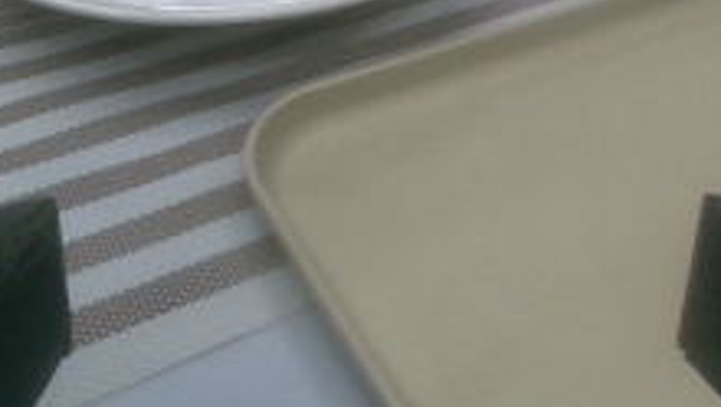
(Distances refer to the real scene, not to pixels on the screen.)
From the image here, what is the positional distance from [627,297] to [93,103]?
0.558 ft

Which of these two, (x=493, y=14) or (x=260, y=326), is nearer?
(x=260, y=326)

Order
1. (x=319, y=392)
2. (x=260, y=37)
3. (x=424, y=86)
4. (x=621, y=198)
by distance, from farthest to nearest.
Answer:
(x=260, y=37) → (x=424, y=86) → (x=621, y=198) → (x=319, y=392)

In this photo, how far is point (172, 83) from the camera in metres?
0.24

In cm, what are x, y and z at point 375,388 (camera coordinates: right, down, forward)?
(0.3, 4.0, 15.6)

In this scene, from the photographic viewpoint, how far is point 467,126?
22.7 cm

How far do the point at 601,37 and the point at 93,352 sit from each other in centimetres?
20.3

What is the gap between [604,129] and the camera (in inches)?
9.12

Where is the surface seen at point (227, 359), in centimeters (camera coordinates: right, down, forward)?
(-3.2, 3.7, 16.9)

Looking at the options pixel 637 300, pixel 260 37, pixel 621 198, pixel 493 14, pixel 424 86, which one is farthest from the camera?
pixel 493 14

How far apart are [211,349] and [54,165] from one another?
0.267ft

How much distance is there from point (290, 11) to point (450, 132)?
0.06 metres

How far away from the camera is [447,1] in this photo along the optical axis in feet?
0.93

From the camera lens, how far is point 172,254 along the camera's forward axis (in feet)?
0.62

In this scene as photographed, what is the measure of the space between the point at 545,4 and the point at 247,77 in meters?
0.12

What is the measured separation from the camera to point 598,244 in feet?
0.66

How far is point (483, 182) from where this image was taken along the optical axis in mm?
212

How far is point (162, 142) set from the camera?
21.6 cm

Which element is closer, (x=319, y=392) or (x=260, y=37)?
(x=319, y=392)

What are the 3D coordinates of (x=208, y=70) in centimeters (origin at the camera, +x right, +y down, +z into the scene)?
(-5.3, -4.6, 24.2)

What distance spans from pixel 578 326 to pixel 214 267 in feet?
0.31

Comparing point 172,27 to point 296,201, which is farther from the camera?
point 172,27

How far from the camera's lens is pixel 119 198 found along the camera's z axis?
0.655ft
